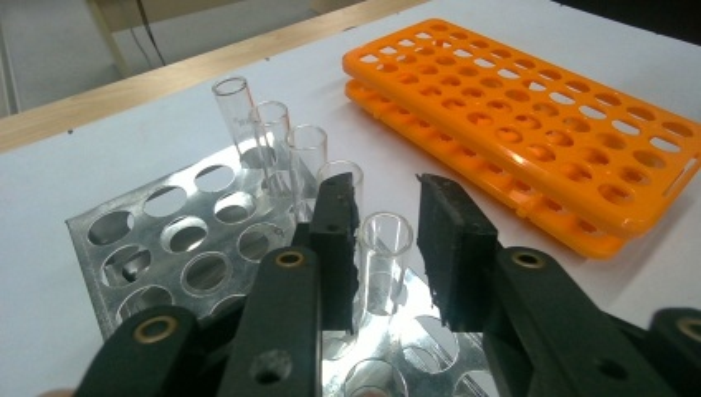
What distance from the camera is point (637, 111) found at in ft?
0.822

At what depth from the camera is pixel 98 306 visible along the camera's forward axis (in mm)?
128

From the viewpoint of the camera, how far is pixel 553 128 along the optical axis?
0.233 meters

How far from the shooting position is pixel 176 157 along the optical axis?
11.34 inches

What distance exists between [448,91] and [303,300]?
236mm

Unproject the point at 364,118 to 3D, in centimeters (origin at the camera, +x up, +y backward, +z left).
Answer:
(7.2, -32.2, -1.3)

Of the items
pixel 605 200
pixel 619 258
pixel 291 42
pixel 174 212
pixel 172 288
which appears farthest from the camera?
pixel 291 42

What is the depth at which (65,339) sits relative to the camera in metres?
0.190

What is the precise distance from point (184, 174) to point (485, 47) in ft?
0.899

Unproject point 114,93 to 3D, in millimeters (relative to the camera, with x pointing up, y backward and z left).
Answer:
(115, -391, 258)

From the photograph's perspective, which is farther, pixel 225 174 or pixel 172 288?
pixel 225 174

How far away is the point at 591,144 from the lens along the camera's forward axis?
22.2cm

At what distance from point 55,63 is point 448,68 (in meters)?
2.284

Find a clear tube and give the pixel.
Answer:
[384,262]

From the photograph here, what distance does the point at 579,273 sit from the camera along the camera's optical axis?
0.708ft

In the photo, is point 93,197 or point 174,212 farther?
point 93,197

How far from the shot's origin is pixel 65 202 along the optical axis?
0.841ft

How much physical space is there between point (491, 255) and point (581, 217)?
0.508ft
